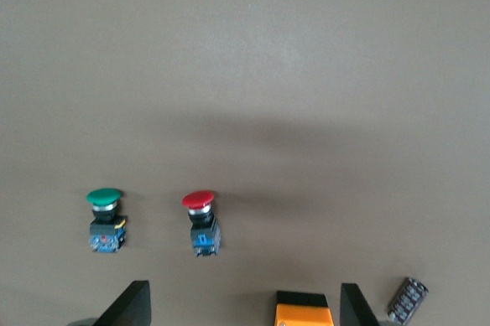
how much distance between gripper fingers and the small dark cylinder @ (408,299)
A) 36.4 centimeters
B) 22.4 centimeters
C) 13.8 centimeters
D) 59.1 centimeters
A
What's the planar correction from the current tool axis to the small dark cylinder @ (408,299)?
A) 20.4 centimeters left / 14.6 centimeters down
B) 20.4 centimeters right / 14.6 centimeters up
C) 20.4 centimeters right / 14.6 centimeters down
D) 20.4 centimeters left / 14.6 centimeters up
C
